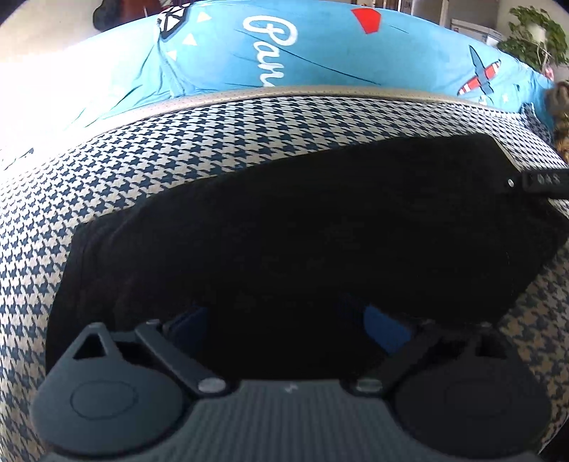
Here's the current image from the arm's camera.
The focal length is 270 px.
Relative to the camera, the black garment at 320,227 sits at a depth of 17.9 centimeters.
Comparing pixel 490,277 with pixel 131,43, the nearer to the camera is pixel 490,277.
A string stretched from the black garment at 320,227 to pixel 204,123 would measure 21.9 centimeters.
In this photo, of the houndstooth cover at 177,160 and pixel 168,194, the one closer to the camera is pixel 168,194.
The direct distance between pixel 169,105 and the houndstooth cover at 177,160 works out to 15.4 centimeters.
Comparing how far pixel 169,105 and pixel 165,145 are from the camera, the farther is pixel 169,105.
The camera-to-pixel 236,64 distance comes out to 32.6 centimeters.
